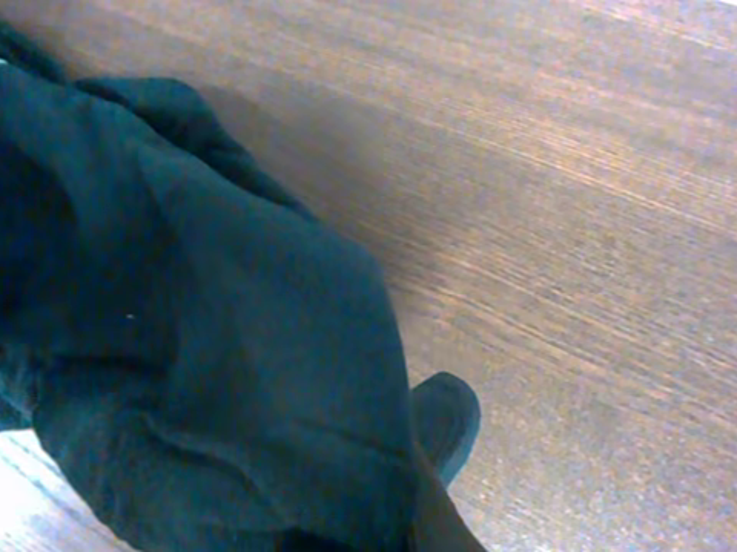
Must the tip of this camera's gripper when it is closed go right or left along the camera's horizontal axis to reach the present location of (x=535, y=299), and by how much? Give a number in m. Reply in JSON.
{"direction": "right", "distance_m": 0.083}

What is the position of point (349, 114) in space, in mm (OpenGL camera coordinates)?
(-11, 97, -299)

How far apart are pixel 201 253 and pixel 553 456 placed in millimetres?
195

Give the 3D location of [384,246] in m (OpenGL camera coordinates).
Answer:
(0.009, 0.016, -0.271)

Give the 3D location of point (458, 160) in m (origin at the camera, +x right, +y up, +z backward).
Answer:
(0.051, 0.066, -0.281)

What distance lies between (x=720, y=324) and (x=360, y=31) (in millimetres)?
265

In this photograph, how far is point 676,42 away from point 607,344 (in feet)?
0.623

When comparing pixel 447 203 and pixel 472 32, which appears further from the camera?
pixel 472 32

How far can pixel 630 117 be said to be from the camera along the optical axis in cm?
27.7

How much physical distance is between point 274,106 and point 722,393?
286mm

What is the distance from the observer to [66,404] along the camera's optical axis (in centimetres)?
24.2

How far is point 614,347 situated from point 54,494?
28.8 centimetres

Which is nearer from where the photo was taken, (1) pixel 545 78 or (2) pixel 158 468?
(2) pixel 158 468

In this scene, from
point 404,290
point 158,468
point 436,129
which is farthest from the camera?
point 436,129

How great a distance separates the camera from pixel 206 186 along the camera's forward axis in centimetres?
25.6

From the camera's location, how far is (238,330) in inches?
9.29

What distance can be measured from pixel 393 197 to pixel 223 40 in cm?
16.4

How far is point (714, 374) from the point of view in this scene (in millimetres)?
231

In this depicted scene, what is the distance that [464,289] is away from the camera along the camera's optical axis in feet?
0.848

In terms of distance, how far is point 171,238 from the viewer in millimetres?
258

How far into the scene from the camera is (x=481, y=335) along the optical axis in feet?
0.821

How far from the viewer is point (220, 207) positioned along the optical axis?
0.251m

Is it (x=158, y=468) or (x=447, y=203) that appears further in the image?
(x=447, y=203)

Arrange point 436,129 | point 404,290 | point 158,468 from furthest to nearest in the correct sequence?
1. point 436,129
2. point 404,290
3. point 158,468

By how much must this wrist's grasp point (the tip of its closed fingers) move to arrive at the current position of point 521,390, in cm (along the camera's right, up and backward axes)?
(7.2, -2.1, -14.5)

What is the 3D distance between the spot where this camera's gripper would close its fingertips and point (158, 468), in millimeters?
168

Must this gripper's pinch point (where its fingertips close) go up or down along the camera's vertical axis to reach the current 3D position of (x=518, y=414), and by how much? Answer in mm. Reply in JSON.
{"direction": "down", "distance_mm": 32}
